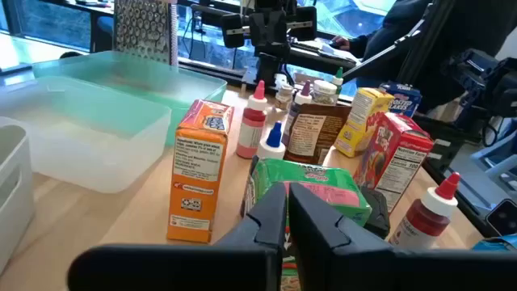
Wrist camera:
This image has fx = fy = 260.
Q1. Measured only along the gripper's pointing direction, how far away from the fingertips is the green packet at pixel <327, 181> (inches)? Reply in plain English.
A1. Along the tool axis, the green packet at pixel <327, 181> sits beyond the tool tip by 2.2 inches.

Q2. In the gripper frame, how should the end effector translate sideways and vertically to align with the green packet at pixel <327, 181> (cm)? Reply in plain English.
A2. The sideways and vertical offset from the gripper's axis to the green packet at pixel <327, 181> is 3.3 centimeters to the right and 2.3 centimeters down.

